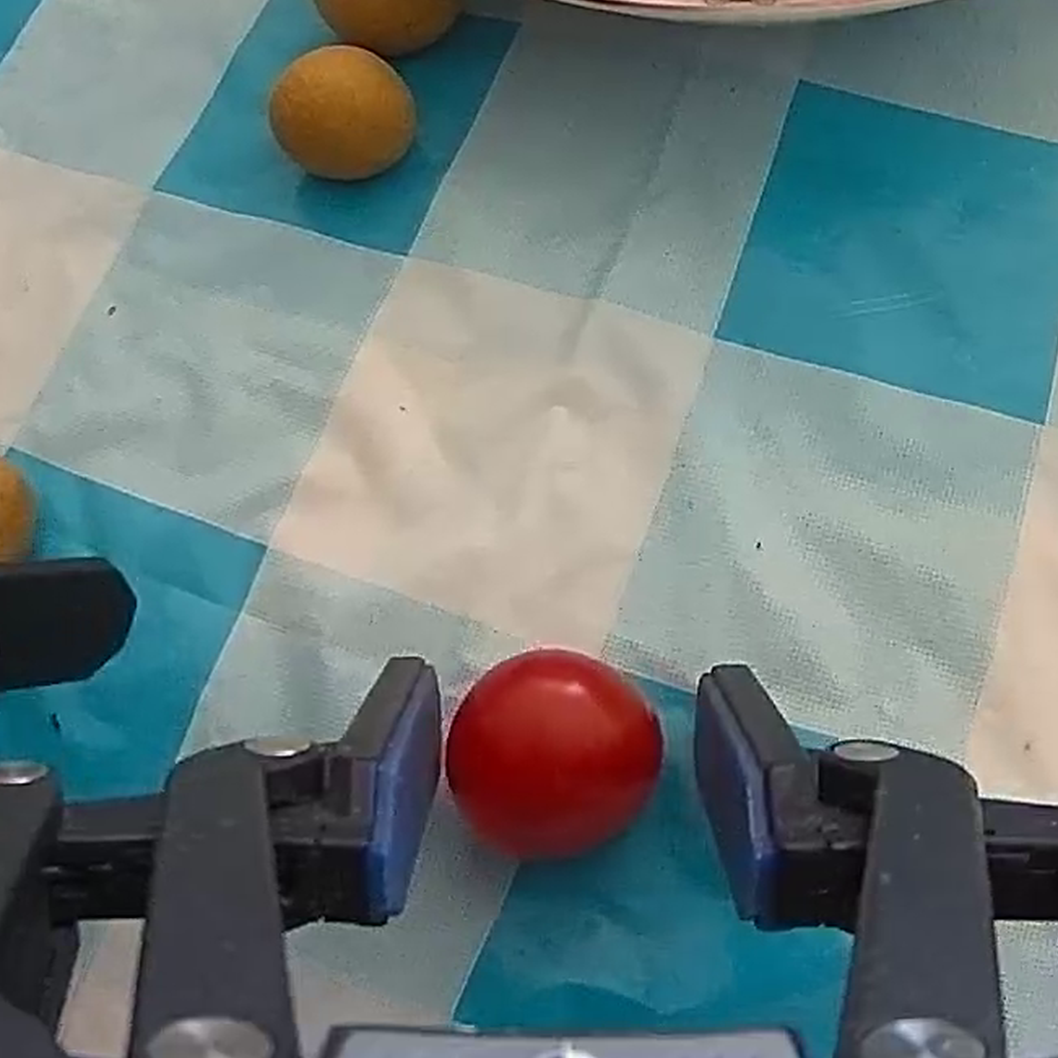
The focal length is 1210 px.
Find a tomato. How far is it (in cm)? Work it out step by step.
Pixel: (555, 751)
Opposite edges: (455, 801), (649, 704)
Size in pixels = √((649 − 455)² + (801 − 704)²) = 217 px
Physical size ≈ 2.6 cm
Depth = focal length × physical size / size in pixels = 1210 × 2.6 / 217 = 14.5 cm
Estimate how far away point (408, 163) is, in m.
0.22
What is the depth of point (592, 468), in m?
0.19
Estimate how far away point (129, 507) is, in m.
0.20
